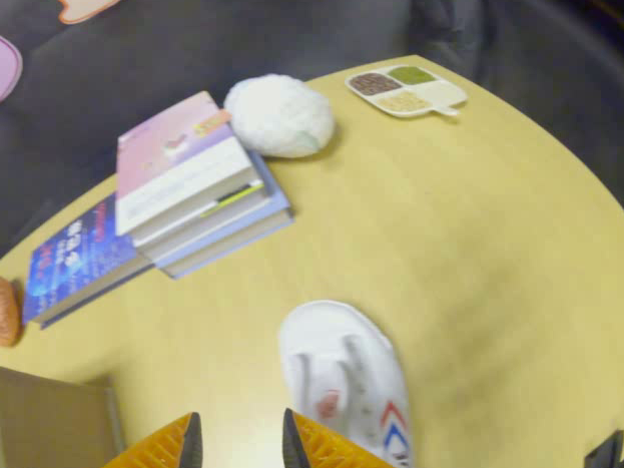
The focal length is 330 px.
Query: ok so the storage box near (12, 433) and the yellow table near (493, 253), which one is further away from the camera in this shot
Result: yellow table
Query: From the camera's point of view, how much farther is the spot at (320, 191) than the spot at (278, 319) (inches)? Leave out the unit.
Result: 3.0
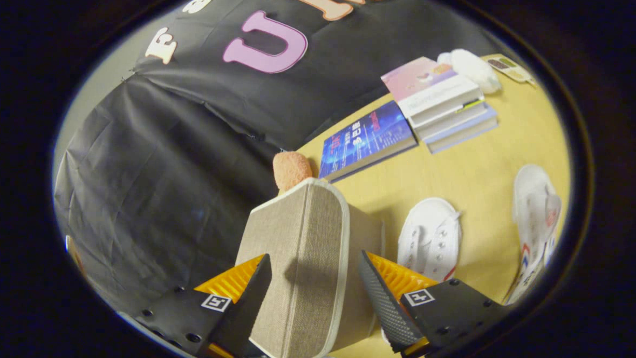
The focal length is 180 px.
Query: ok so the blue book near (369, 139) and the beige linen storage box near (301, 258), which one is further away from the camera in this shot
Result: blue book
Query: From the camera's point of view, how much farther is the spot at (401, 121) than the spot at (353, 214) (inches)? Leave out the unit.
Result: 4.5
